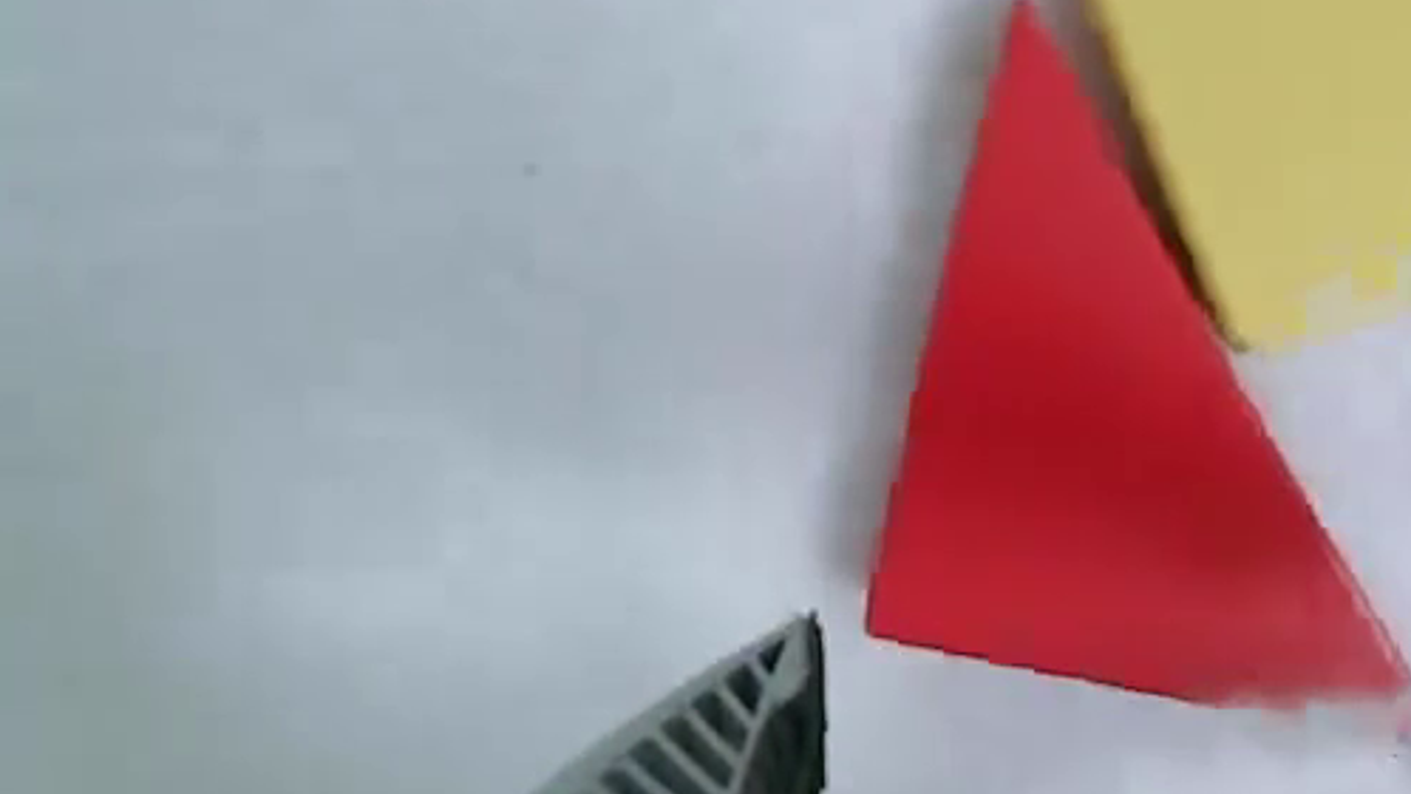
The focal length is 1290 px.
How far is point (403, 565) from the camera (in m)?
0.143
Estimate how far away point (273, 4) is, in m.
0.119
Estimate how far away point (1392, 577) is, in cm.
13.9
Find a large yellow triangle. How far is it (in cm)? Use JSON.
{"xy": [1372, 26], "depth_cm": 11.2}
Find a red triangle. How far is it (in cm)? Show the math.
Position in the image: (1165, 599)
Endpoints: (888, 524), (1218, 341)
Span in the image = sqrt((1218 - 888)**2 + (524 - 341)**2) = 377 px
True span ~ 3.5 cm
Distance from the camera = focal length * true span / span in the image = 1290 * 3.5 / 377 = 12.0 cm
